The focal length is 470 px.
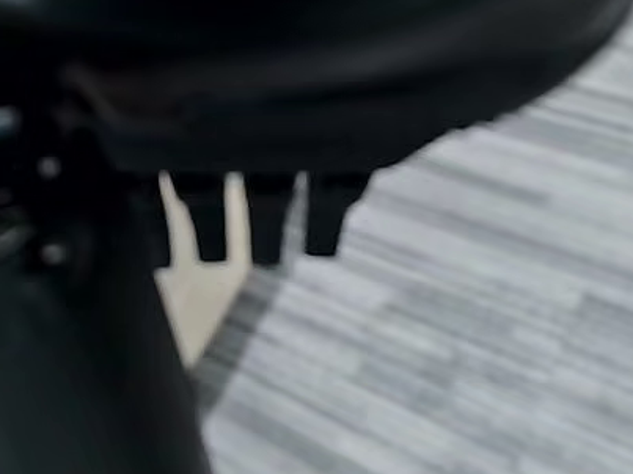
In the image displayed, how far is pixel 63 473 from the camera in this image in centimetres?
6.9

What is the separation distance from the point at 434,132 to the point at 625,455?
64.4 cm

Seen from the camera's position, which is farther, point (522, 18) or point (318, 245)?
point (318, 245)

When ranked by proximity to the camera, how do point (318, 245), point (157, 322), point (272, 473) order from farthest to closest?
point (272, 473)
point (318, 245)
point (157, 322)

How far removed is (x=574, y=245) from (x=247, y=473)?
1.741 feet

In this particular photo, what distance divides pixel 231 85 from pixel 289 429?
0.621 meters

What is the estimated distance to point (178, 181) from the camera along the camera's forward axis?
0.330ft

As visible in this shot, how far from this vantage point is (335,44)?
5.0 centimetres

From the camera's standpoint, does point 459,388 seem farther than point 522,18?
Yes

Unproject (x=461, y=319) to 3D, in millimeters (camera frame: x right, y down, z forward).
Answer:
(191, 112, 650)

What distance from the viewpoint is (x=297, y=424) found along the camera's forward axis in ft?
2.007

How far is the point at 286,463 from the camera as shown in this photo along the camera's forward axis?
59.1 centimetres

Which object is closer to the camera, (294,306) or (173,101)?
(173,101)

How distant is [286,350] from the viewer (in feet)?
2.177

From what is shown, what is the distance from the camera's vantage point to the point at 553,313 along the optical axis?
25.16 inches

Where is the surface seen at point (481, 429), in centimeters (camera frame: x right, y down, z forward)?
(19.7, 23.3, 58.1)

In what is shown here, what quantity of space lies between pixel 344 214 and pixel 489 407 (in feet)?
1.846

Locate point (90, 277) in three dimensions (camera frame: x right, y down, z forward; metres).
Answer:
(-0.033, 0.006, 0.065)

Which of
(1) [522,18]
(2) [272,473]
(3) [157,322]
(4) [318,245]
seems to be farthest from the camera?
(2) [272,473]

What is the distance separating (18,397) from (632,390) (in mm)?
684

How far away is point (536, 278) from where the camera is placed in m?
0.664

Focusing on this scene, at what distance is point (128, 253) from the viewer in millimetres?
72

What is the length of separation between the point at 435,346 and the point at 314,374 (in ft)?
0.541
